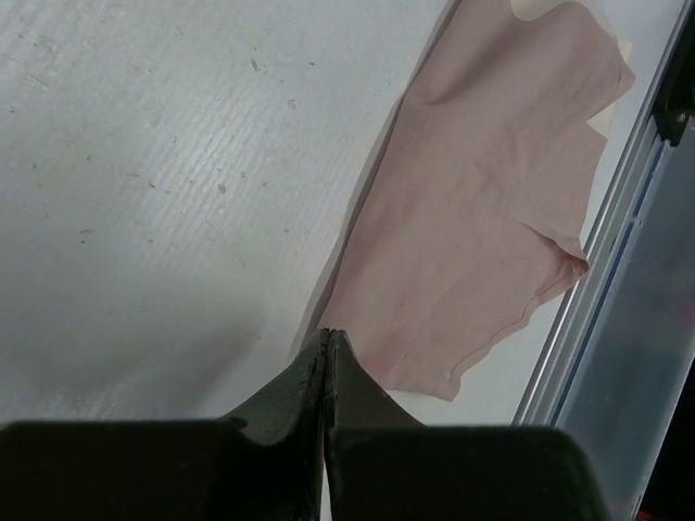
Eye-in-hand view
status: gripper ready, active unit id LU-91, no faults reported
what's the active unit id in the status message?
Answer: the active unit id is LU-91.
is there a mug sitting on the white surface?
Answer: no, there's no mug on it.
Still short of the cloth at (488, 195) after the jaws advance 0.05 meters straight ahead? Reply YES or NO.
Answer: YES.
The gripper needs to line up with the cloth at (488, 195); what side-to-side move does that take?
Answer: Right: 0.085 meters.
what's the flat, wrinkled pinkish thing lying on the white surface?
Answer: a piece of cloth
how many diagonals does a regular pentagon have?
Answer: a regular pentagon has five diagonals.
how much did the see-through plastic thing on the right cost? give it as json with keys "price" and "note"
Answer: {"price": null, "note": "can't tell the price from a photo"}
